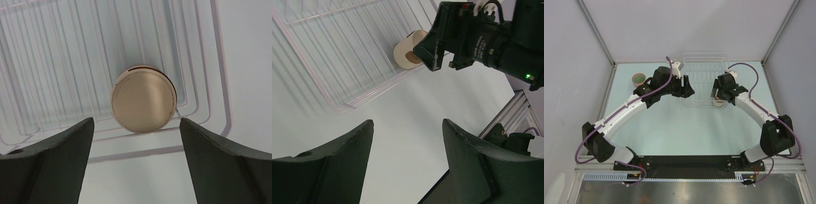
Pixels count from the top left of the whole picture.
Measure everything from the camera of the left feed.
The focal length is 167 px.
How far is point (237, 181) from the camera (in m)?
0.063
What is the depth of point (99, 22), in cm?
25.1
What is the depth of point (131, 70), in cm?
16.4
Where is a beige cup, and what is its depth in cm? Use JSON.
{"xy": [143, 98], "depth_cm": 15.8}
